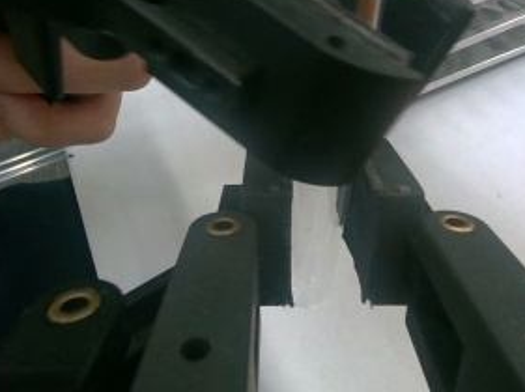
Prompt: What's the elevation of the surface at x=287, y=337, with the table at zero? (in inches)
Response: 0.0

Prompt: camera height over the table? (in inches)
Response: 7.4

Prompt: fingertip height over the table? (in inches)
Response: 3.9

